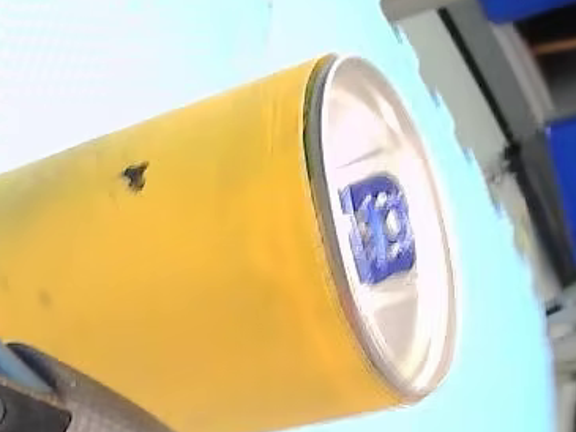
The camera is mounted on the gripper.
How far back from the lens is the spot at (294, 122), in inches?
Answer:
Roughly 6.5 inches.
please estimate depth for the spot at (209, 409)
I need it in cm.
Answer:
Roughly 18.0 centimetres.
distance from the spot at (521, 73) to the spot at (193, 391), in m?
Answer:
Roughly 2.670 metres.
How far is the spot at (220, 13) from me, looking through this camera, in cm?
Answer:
Roughly 43.3 centimetres.
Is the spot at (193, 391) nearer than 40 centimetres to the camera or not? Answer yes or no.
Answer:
Yes.
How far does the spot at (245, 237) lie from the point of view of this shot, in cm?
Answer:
Roughly 16.5 centimetres.
